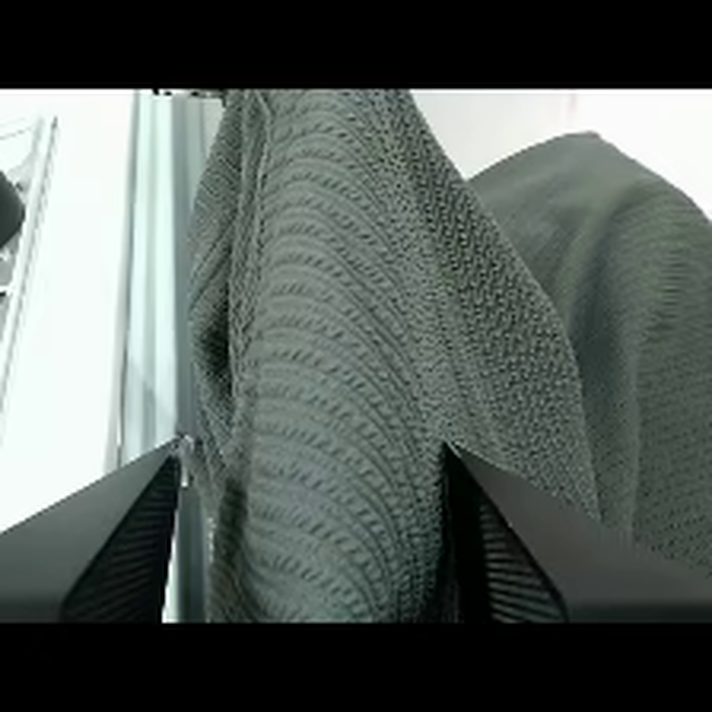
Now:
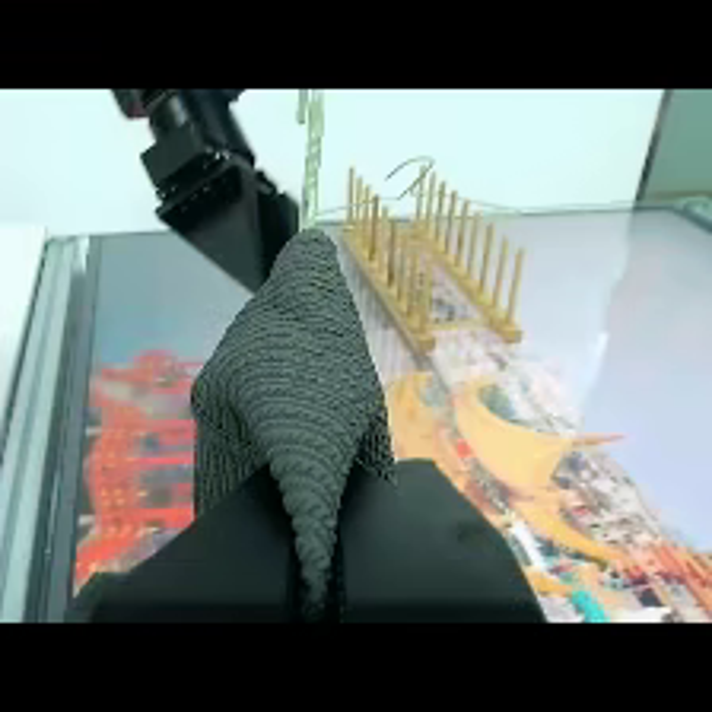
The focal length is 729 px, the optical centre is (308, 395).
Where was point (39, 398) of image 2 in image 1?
[155, 175]
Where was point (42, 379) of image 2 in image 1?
[155, 156]
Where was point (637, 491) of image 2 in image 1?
out of view
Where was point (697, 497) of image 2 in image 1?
out of view
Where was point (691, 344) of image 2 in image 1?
out of view
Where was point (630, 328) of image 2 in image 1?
out of view
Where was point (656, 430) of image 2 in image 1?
out of view
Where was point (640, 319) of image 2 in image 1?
out of view
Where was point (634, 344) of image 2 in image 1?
out of view
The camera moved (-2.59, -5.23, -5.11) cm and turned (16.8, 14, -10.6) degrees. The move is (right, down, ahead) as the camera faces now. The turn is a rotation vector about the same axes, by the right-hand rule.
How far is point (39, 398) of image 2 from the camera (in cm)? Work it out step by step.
Match in image 1: (155, 175)
Lens distortion: small
With the camera's turn undone = (155, 175) rotated by (-16.8, -14, 10.6) degrees = (-6, 345)
Disparity in y = 345 − 398 = -53 px
Pixels from centre = 345 − 395 = -50 px
Depth = (focal length × move down − pixels from centre × move ahead) / disparity = (729 × (-5.23) − (-50) × (-5.11)) / (-53) = (-3812.67 − 255.5) / (-53) = -4068.17 / (-53) = 76.8 cm
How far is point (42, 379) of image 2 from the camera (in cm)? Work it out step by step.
Match in image 1: (155, 156)
Lens distortion: small
With the camera's turn undone = (155, 156) rotated by (-16.8, -14, 10.6) degrees = (0, 327)
Disparity in y = 327 − 379 = -52 px
Pixels from centre = 327 − 395 = -68 px
Depth = (focal length × move down − pixels from centre × move ahead) / disparity = (729 × (-5.23) − (-68) × (-5.11)) / (-52) = (-3812.67 − 347.48) / (-52) = -4160.15 / (-52) = 80.0 cm
